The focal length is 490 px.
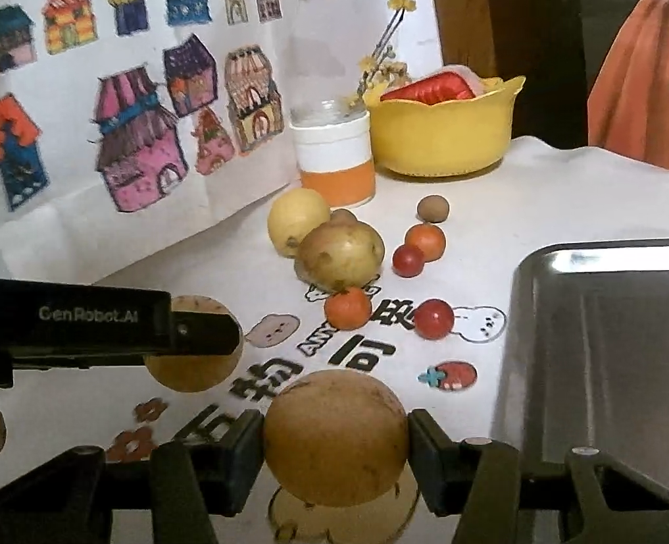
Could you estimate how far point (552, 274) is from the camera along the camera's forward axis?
1.073ft

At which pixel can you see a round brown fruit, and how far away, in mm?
(335, 438), 121 mm

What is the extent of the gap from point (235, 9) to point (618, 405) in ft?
1.484

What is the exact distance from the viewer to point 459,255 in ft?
1.268

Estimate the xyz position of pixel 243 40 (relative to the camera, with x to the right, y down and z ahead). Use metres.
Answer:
(-0.088, -0.227, 0.439)

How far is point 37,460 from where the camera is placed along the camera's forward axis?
0.237 metres

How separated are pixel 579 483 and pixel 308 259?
28.4 centimetres

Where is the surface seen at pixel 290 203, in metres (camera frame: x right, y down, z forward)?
(-0.037, -0.057, 0.410)

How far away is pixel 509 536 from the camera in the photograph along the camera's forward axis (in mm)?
59

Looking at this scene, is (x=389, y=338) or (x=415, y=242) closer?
(x=389, y=338)

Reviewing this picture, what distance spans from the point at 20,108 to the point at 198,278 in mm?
211

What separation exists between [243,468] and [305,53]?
508 mm

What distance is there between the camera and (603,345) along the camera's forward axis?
0.252m

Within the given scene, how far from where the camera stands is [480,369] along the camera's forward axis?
261 millimetres

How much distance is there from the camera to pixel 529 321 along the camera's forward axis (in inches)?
11.05

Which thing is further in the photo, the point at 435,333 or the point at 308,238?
the point at 308,238

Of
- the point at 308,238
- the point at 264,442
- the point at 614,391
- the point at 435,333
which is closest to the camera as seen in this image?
the point at 264,442

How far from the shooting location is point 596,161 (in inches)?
21.33
